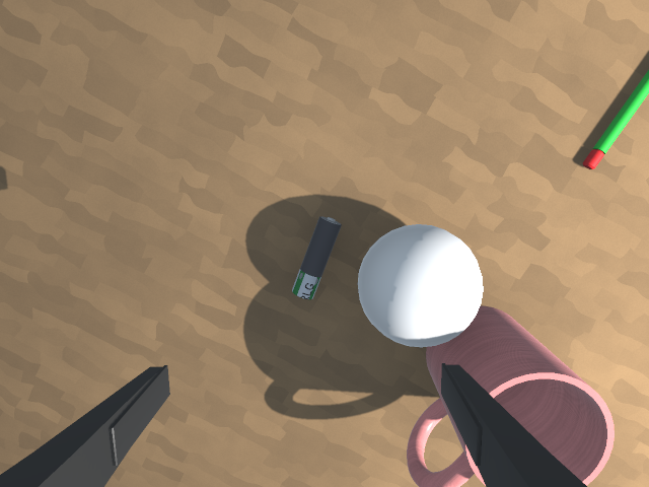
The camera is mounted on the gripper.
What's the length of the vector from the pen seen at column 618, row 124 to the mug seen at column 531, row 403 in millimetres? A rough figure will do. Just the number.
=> 168
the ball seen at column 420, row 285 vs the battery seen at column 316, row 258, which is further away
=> battery
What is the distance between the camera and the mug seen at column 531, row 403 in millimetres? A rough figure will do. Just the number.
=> 247
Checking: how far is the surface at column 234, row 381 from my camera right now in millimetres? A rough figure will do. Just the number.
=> 282
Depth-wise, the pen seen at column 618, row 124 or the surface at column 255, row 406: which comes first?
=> pen seen at column 618, row 124
